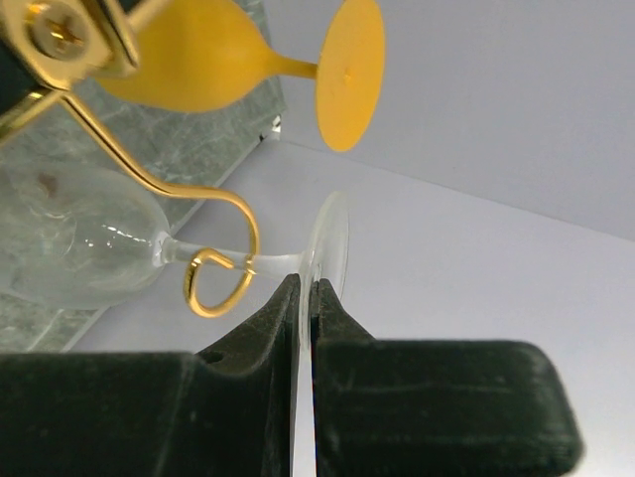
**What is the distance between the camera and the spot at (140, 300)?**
around 19.4 inches

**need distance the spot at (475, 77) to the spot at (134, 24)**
around 17.2 inches

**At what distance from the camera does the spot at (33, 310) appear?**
around 14.6 inches

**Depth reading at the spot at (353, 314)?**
around 17.9 inches

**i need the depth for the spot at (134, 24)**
around 2.8 inches

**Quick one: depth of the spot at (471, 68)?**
around 16.8 inches

